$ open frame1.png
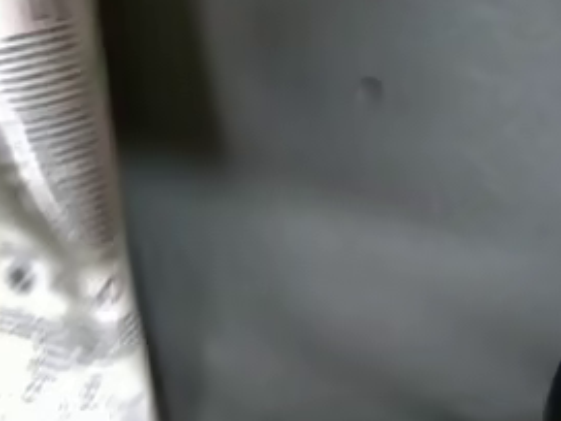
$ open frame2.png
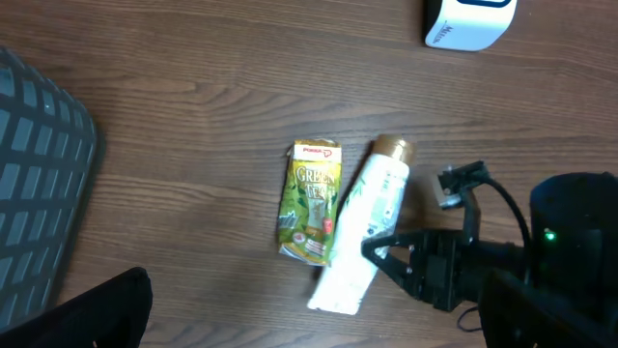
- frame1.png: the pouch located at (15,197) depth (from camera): 132 millimetres
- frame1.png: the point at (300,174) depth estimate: 174 millimetres
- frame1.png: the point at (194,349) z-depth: 193 millimetres
